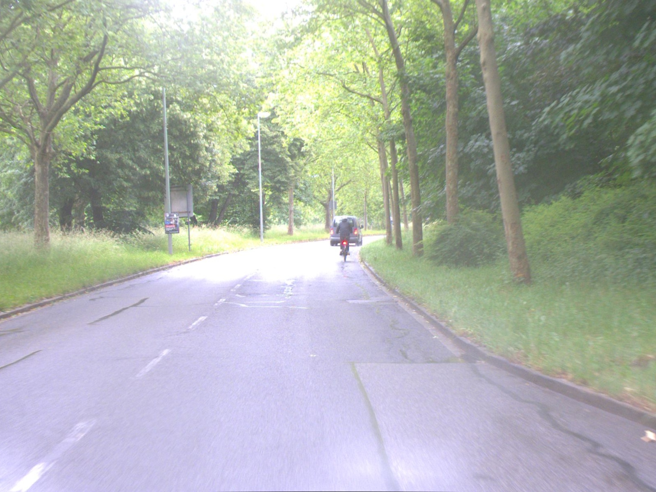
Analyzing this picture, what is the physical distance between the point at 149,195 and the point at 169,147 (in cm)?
235

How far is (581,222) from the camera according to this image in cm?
2975

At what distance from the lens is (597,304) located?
716 inches

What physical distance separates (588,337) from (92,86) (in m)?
40.4

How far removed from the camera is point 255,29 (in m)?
51.6

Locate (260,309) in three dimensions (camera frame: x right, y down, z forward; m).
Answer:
(-1.22, 1.14, 25.43)

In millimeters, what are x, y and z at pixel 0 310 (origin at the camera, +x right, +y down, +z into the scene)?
(-5687, 1121, 24365)

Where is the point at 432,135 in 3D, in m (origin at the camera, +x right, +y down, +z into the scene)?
(3.41, -3.61, 45.98)

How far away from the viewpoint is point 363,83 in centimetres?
5559

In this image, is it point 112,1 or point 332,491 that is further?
point 112,1

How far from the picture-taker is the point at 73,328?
21725 mm

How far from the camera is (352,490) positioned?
8210 millimetres

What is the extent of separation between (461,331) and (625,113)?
3.68 meters

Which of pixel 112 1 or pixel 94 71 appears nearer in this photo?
pixel 112 1

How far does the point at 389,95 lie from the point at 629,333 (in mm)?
44932

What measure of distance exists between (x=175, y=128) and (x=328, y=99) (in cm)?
1036

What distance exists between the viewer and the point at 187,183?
70280 mm

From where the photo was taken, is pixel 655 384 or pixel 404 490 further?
pixel 655 384

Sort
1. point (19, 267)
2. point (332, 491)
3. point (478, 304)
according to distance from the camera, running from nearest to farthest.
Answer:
point (332, 491), point (478, 304), point (19, 267)

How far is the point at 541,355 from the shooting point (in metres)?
13.7

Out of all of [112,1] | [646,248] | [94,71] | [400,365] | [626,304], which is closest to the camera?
[400,365]

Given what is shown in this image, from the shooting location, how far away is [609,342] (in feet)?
46.5

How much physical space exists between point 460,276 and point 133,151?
36601mm
